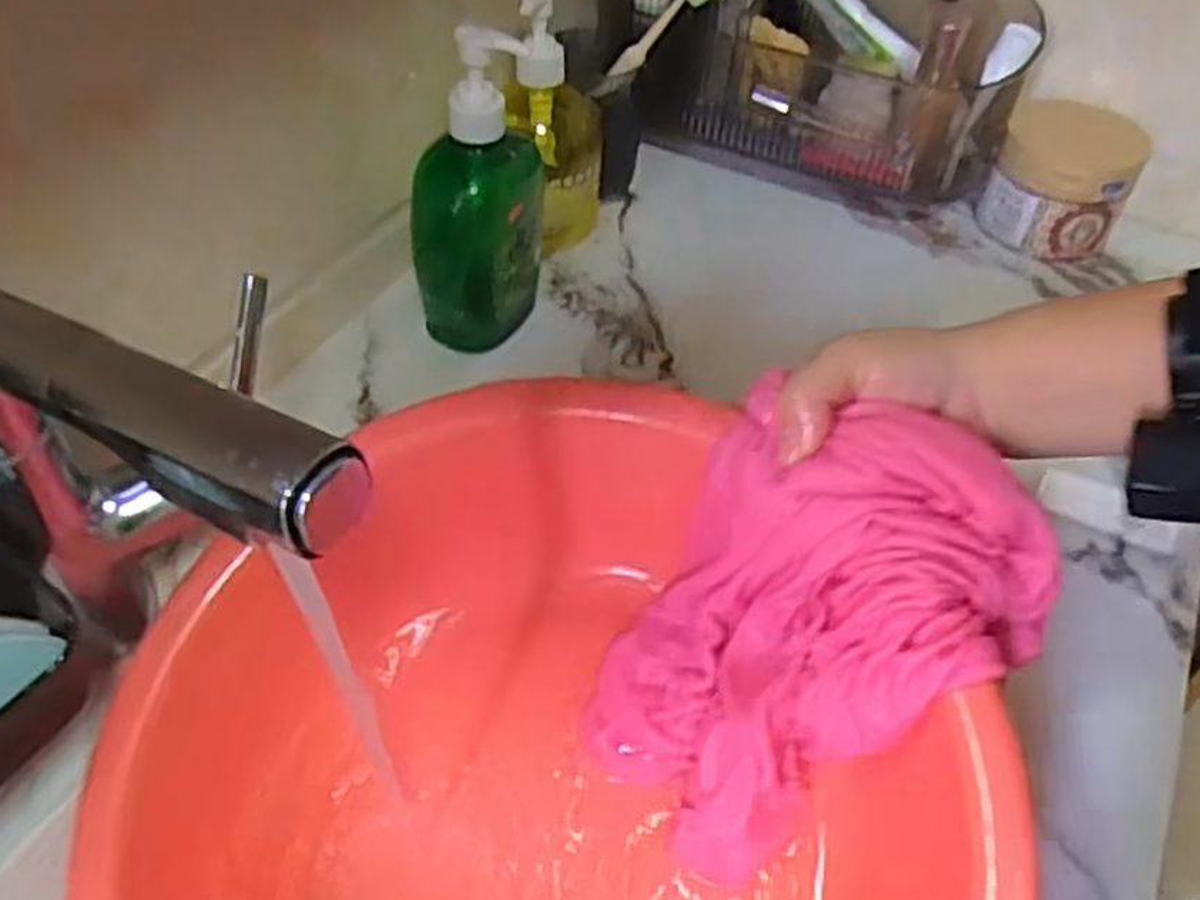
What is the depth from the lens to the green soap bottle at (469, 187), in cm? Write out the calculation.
Edges: (484, 27), (469, 353)
Actual size across the view ~ 18.9 cm
Size in the image = sqrt((484 - 469)**2 + (353 - 27)**2) = 326 px
Focal length ~ 1000 px
Depth = focal length * actual size / size in the image = 1000 * 18.9 / 326 = 58.0 cm
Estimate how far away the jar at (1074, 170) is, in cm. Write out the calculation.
Edges: (1092, 104), (1030, 256)
Actual size across the view ~ 12.0 cm
Size in the image = sqrt((1092 - 1030)**2 + (256 - 104)**2) = 164 px
Depth = focal length * actual size / size in the image = 1000 * 12.0 / 164 = 73.2 cm
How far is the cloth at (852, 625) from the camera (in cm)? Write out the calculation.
Edges: (604, 761), (998, 451)
Actual size across the view ~ 21.6 cm
Size in the image = sqrt((998 - 604)**2 + (761 - 451)**2) = 501 px
Depth = focal length * actual size / size in the image = 1000 * 21.6 / 501 = 43.1 cm
